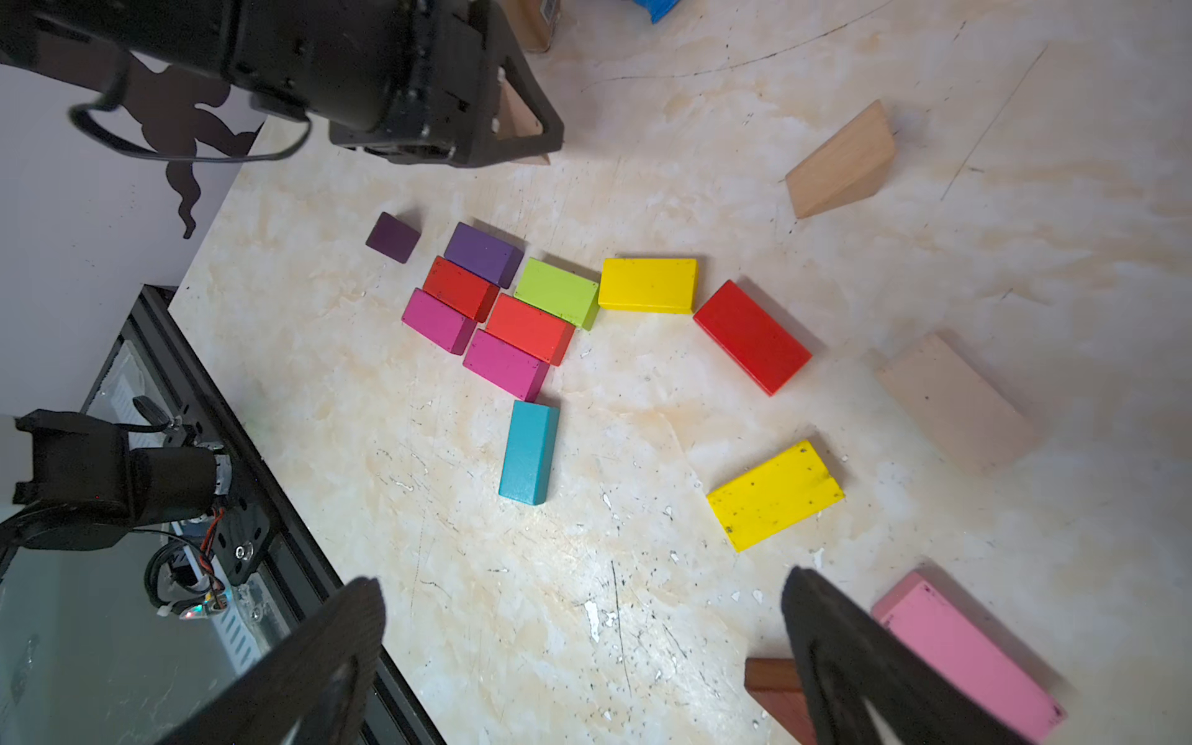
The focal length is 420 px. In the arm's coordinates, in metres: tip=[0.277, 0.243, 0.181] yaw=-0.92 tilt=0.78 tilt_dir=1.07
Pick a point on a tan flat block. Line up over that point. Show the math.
Tan flat block: pixel (954, 399)
Going straight down, the gripper lands at: (690, 516)
Offset right in the image: about 0.128 m
Offset up in the image: about 0.056 m
Image right, in the arm's axes = (cos(yaw), sin(yaw)) = (cos(-0.92), sin(-0.92)) = (0.606, -0.796)
Image up, in the arm's axes = (-sin(yaw), cos(yaw)) = (0.796, 0.606)
Move = offset right * image right + offset up * image up = 0.128 * (0.606, -0.796) + 0.056 * (0.796, 0.606) = (0.122, -0.068) m
Target = tip + move = (0.277, 0.243) + (0.122, -0.068) = (0.399, 0.175) m
Distance to move = sqrt(0.122^2 + (-0.068)^2) = 0.140 m
Lined up to begin with (within 0.02 m)? 0.140 >= 0.02, so no
